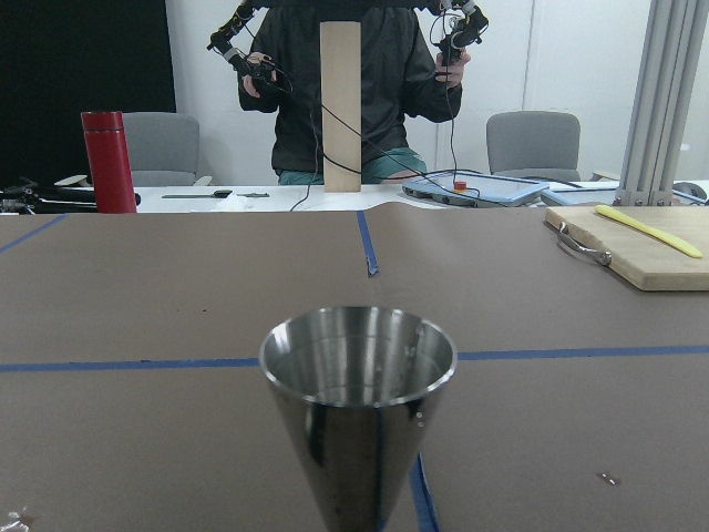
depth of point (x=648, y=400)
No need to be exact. 30 centimeters
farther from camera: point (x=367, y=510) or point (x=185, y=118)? Point (x=185, y=118)
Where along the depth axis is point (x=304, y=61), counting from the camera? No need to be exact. 154 centimeters
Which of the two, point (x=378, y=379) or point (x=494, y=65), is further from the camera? Point (x=494, y=65)
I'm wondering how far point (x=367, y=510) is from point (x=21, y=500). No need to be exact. 19 centimeters
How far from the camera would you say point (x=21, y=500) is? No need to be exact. 23 centimeters
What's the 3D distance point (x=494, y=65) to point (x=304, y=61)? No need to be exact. 131 centimeters
